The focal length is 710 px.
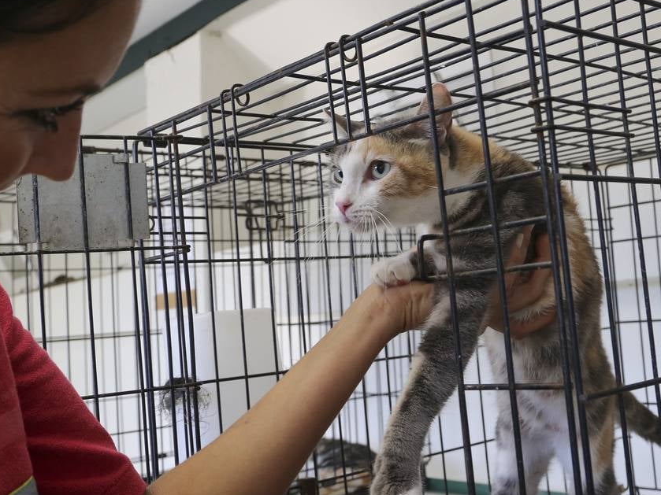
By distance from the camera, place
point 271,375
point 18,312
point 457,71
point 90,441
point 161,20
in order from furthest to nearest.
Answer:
1. point 18,312
2. point 161,20
3. point 457,71
4. point 271,375
5. point 90,441

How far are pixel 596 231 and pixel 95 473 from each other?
5.83ft

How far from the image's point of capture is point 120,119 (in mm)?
4197

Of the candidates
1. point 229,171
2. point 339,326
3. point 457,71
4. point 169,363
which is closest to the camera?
point 339,326

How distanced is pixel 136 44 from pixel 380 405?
2103 mm

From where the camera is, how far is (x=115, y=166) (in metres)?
1.14

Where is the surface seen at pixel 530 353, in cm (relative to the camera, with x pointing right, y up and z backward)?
(30, -16, -108)

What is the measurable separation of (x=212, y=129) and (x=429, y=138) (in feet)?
1.14

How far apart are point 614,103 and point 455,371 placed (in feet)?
3.31

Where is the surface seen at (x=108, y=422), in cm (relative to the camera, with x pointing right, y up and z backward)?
(-126, -99, -401)

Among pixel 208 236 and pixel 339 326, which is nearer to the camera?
pixel 339 326

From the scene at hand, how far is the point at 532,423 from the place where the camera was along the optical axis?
1.21 metres

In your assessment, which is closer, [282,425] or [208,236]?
[282,425]

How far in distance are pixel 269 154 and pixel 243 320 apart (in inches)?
42.4

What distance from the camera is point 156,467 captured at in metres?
1.20

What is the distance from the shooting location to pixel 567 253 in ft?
2.00

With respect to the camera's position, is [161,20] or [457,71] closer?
[457,71]

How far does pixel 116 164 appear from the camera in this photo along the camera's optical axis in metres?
1.14

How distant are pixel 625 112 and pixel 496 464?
788mm

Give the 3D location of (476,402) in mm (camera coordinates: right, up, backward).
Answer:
(466, -497, -2297)

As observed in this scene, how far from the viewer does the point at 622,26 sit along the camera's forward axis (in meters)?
1.80

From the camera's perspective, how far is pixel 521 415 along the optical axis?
4.00 ft

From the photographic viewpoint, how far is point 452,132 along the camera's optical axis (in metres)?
1.11
